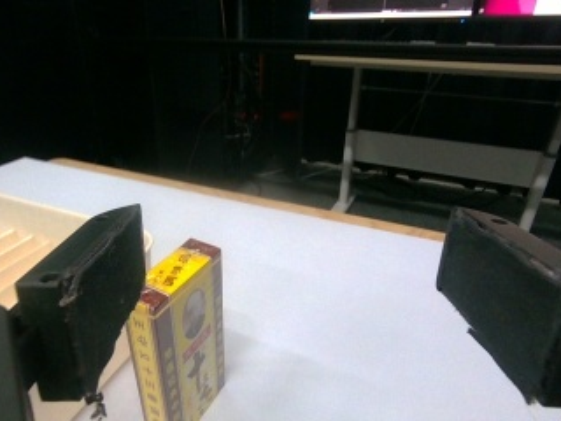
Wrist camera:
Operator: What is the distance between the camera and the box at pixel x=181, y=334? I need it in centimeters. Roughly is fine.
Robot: About 20 centimeters.
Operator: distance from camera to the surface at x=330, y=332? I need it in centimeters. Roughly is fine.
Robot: About 33 centimeters from the camera.
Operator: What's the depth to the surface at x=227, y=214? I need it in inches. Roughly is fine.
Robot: I'd estimate 20 inches.
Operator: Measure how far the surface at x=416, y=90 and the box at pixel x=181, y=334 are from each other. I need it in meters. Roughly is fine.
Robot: roughly 1.60 meters
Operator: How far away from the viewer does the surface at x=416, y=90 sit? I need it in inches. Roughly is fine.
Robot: Roughly 62 inches.
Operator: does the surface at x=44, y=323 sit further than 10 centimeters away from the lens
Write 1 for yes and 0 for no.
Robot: 0
